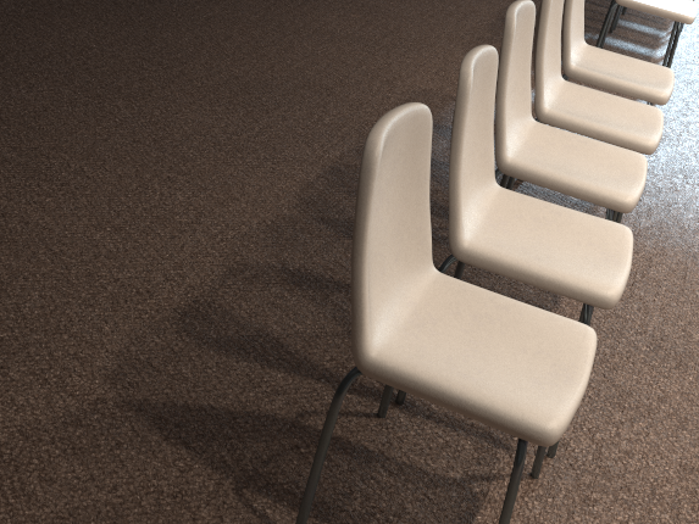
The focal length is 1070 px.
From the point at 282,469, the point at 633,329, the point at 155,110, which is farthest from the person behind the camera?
the point at 155,110

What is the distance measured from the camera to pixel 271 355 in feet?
9.68

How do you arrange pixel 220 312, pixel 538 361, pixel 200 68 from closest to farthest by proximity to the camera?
pixel 538 361
pixel 220 312
pixel 200 68

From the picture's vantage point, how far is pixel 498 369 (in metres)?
2.24

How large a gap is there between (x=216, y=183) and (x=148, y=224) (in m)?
0.40

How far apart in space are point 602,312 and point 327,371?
1033 mm

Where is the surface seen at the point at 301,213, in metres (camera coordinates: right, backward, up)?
(-0.16, -3.69, 0.17)

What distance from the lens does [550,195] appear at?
421 centimetres

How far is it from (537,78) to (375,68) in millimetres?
1657

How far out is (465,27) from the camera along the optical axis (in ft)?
20.1

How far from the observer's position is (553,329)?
2.39 m

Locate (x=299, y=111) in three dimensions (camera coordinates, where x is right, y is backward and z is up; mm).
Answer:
(-211, -4498, 634)

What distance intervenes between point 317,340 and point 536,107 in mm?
1213

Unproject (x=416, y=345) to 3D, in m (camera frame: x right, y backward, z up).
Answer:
(0.14, -2.26, -0.17)

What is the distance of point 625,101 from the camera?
3.93 m

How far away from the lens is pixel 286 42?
526 cm

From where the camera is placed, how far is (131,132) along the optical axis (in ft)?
13.2

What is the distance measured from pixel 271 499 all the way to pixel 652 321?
1558mm

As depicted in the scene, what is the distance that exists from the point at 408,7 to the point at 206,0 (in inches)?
50.4

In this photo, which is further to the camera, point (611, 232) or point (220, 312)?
point (220, 312)

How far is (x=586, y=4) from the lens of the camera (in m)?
7.25

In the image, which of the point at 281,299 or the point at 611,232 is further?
the point at 281,299

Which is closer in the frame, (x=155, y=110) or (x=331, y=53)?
(x=155, y=110)
